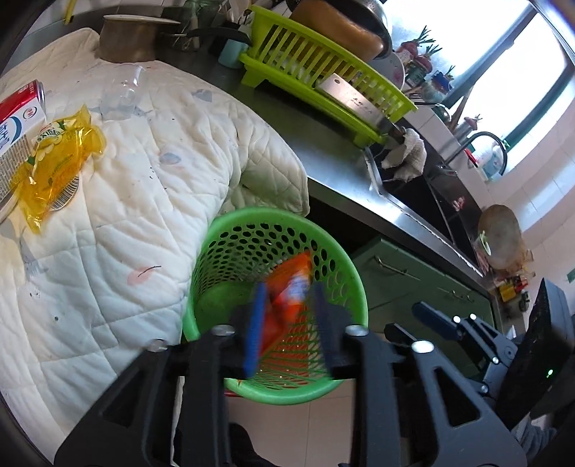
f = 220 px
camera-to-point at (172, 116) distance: 22.0 cm.
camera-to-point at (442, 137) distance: 71.0 cm.
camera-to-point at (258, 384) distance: 20.9 cm.
